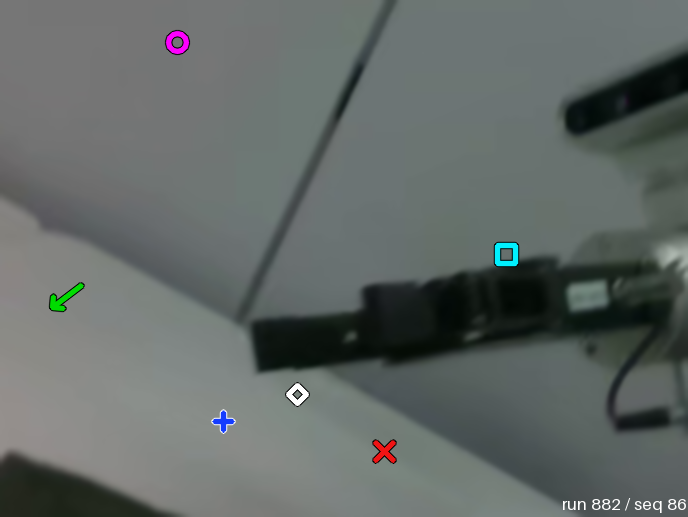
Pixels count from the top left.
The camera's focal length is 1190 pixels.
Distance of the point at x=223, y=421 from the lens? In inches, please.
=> 27 inches
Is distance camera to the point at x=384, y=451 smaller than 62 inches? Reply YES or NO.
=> YES
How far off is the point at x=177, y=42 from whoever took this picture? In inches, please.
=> 35 inches
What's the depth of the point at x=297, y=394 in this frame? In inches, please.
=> 31 inches
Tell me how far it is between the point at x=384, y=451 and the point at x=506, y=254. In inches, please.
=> 7 inches
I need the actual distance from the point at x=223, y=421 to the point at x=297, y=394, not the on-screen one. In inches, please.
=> 4 inches
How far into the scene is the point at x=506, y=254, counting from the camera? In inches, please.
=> 33 inches
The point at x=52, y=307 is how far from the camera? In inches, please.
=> 29 inches
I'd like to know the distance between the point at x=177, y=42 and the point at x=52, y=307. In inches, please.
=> 10 inches
